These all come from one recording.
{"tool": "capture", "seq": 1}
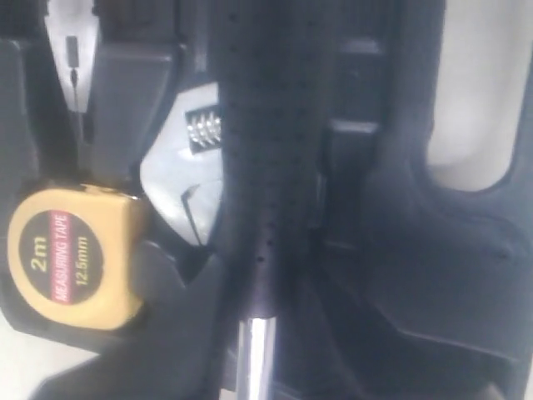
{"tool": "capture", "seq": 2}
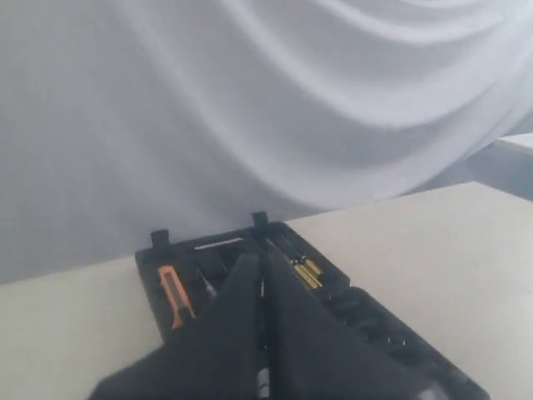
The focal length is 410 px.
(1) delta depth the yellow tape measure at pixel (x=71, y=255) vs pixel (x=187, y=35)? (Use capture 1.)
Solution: 2.4 cm
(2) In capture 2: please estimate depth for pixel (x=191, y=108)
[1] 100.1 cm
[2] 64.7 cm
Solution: 1
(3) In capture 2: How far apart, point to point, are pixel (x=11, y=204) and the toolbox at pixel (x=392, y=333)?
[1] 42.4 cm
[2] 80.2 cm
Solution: 2
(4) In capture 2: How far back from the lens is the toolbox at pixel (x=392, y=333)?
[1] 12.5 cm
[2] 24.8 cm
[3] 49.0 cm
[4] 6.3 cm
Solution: 3
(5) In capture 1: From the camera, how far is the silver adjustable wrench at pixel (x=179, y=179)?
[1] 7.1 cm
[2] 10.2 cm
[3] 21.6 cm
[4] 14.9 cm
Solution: 4
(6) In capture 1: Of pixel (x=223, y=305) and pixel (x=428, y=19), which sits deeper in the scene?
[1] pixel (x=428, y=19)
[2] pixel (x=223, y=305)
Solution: 1
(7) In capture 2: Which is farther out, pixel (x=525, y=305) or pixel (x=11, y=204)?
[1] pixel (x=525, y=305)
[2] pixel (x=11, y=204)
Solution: 2
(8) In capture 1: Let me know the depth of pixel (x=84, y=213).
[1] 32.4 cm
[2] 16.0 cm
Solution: 2
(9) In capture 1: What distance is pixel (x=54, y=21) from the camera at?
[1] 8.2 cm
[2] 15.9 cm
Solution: 2
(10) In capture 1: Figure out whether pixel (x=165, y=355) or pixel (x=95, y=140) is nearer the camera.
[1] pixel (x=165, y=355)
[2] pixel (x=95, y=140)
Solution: 1
